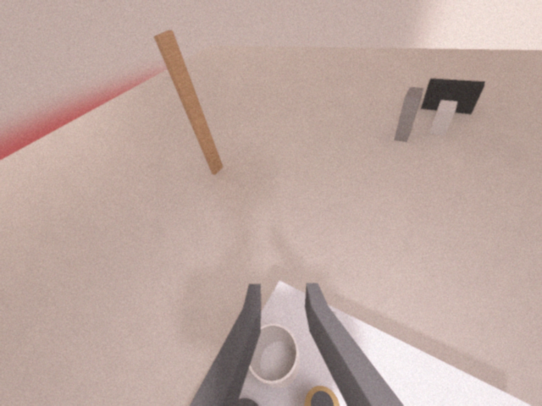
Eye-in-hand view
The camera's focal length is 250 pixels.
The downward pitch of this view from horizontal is 46 degrees.
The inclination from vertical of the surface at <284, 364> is 90 degrees.
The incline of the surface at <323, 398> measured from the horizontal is 0 degrees.
